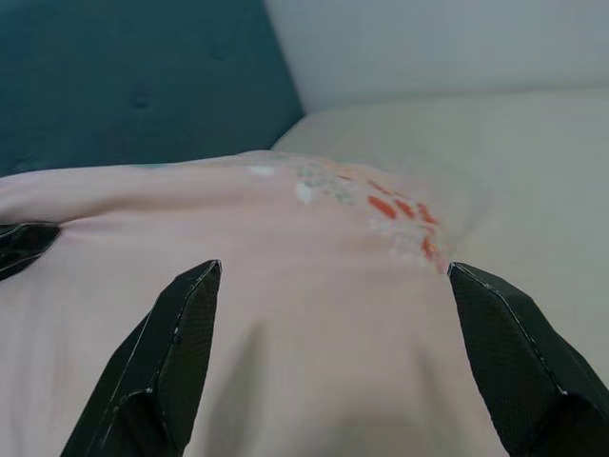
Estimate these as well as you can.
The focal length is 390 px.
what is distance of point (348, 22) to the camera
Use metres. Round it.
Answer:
0.84 m
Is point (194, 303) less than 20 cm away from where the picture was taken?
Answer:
yep
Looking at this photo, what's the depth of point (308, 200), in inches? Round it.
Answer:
10 in
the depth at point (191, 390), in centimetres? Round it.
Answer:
8 cm
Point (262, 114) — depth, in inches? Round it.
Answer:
36 in
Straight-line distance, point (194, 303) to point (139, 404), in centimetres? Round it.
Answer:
3 cm
